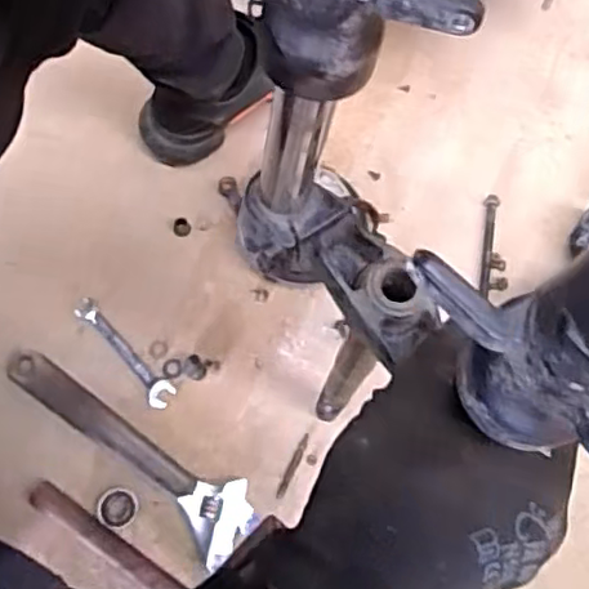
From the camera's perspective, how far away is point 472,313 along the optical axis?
0.192m

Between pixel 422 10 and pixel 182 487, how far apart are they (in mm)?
559

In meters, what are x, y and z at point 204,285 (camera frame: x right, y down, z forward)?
(-0.089, -0.011, 0.766)

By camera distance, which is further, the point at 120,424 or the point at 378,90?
the point at 378,90

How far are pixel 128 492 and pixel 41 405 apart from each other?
11.4 centimetres

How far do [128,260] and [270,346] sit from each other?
0.550 ft

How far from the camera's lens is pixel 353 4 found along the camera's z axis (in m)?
0.228

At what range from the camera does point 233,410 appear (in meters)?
0.731

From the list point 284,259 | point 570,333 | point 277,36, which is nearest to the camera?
point 570,333

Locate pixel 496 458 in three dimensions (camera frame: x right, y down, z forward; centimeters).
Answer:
(6.9, 5.5, 26.2)

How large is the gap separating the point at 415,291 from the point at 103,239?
465mm

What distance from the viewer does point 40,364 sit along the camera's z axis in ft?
2.403

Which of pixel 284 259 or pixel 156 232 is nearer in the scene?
pixel 284 259

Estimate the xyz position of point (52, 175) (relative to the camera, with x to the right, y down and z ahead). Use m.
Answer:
(-0.251, -0.125, 0.793)

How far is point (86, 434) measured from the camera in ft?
2.344

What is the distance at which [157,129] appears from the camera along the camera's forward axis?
0.775 metres

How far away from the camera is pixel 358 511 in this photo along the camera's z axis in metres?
0.259

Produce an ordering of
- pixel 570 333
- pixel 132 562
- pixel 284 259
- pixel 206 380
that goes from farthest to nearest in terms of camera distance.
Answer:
pixel 206 380 → pixel 132 562 → pixel 284 259 → pixel 570 333

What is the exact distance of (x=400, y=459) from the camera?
266 mm

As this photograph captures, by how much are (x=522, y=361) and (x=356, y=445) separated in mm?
95

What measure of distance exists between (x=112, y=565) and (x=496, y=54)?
0.681 meters

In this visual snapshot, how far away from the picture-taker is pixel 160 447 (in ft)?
2.329

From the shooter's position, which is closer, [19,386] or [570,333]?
[570,333]
